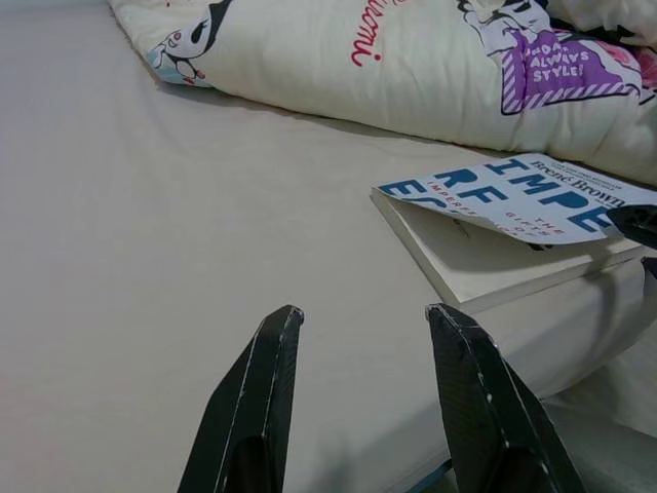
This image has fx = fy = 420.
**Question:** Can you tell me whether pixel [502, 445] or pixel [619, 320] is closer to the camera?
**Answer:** pixel [502, 445]

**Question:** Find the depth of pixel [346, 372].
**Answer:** 0.271 metres

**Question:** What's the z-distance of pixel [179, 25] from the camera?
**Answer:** 0.544 metres

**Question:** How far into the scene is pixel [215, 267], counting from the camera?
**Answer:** 0.322 metres

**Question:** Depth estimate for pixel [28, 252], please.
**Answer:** 0.319 metres

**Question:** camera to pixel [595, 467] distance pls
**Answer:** 0.302 metres

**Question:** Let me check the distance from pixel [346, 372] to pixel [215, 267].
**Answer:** 0.129 metres

